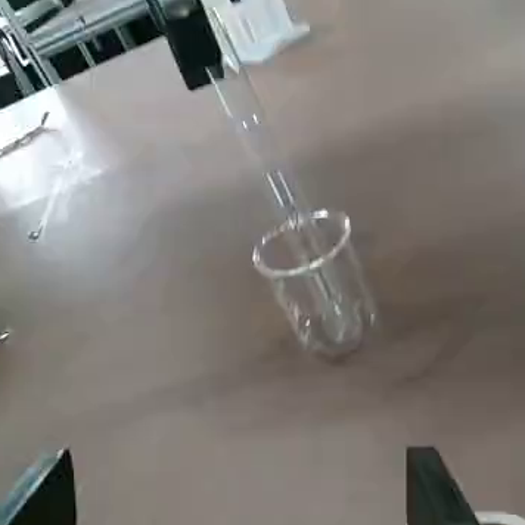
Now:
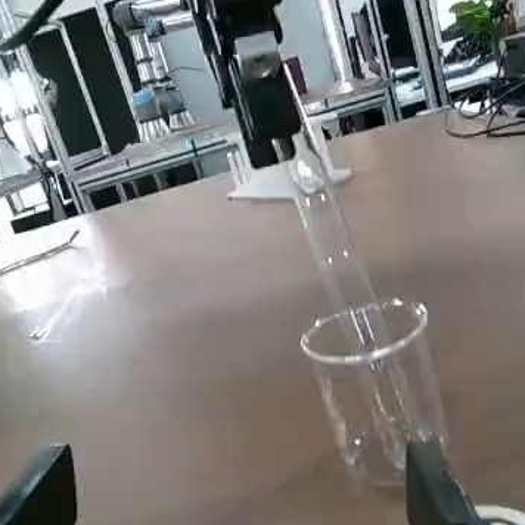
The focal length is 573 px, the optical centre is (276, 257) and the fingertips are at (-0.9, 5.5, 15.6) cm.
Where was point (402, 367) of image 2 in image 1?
[336, 267]
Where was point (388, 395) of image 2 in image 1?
[328, 288]
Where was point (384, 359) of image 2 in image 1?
[320, 267]
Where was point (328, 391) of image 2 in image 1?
[280, 292]
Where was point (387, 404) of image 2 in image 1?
[328, 294]
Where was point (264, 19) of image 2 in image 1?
out of view
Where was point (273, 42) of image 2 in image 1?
out of view
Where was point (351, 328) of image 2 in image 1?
[294, 237]
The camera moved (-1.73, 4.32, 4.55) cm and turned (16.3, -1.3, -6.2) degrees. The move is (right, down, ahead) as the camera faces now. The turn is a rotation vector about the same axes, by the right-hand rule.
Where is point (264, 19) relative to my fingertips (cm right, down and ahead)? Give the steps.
In image 1: out of view, so can't triangulate
Depth by eye ≈ 26.2 cm
Right of the camera = (x − centre x) × depth ÷ focal length = (264 − 276) × 26.2 ÷ 573 = -0.5 cm
Down from the camera = (y − centre y) × depth ÷ focal length = (19 − 257) × 26.2 ÷ 573 = -10.9 cm
Offset = (right, down, depth) − fingertips = (-0.5, -10.9, 26.2) − (-0.9, 5.5, 15.6) = (0.4, -16.4, 10.6) cm
Would closing now pinch that exact spot? no
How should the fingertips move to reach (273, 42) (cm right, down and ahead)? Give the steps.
In image 1: out of view, so can't triangulate
Depth by eye ≈ 26.3 cm
Right of the camera = (x − centre x) × depth ÷ focal length = (273 − 276) × 26.3 ÷ 573 = -0.1 cm
Down from the camera = (y − centre y) × depth ÷ focal length = (42 − 257) × 26.3 ÷ 573 = -9.9 cm
Offset = (right, down, depth) − fingertips = (-0.1, -9.9, 26.3) − (-0.9, 5.5, 15.6) = (0.8, -15.4, 10.7) cm
Would closing now pinch that exact spot? no
